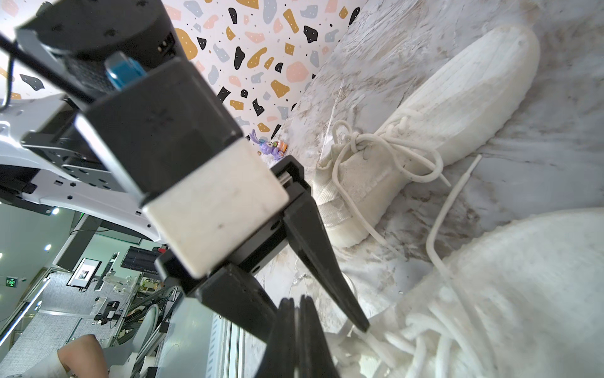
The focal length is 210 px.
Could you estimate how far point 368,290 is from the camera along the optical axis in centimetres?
20.6

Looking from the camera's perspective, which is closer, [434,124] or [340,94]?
[434,124]

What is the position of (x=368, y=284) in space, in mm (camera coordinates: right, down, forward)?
(70, 89, 208)

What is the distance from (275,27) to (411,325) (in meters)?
0.630

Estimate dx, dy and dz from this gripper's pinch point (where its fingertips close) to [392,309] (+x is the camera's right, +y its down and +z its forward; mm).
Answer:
(58, 20, 36)

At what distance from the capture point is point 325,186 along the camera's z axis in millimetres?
226

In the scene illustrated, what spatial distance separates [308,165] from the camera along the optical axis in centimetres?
39.7

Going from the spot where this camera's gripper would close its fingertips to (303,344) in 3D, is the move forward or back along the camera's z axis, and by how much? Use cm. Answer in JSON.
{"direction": "back", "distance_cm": 2.6}

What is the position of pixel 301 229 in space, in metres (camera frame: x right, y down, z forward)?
(0.002, 0.021, 0.116)

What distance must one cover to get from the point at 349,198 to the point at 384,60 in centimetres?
25.9

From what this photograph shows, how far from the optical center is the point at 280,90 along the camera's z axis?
0.624 metres

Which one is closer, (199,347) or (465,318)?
(465,318)

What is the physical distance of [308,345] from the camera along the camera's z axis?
6.7 centimetres

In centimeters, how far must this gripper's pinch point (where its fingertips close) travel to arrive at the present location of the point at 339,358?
6.0

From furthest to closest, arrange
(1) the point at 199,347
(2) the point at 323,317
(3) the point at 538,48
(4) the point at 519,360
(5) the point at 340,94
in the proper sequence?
(1) the point at 199,347
(5) the point at 340,94
(2) the point at 323,317
(3) the point at 538,48
(4) the point at 519,360

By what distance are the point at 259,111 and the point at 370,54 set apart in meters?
0.369

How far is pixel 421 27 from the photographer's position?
29.8cm

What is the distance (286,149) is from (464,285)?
1.419ft

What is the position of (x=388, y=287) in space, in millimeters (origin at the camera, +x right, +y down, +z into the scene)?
(83, 84, 192)

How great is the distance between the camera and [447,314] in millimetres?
113

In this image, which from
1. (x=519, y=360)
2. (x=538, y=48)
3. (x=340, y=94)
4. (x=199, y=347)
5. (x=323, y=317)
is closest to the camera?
(x=519, y=360)

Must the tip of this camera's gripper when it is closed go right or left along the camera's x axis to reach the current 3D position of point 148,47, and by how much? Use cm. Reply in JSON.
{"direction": "left", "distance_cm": 6.6}

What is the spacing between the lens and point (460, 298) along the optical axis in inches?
4.59

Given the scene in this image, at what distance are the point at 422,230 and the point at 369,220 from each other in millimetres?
45

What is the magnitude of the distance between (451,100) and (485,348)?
0.520 feet

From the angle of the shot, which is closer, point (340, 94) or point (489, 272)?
point (489, 272)

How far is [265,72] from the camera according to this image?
594 mm
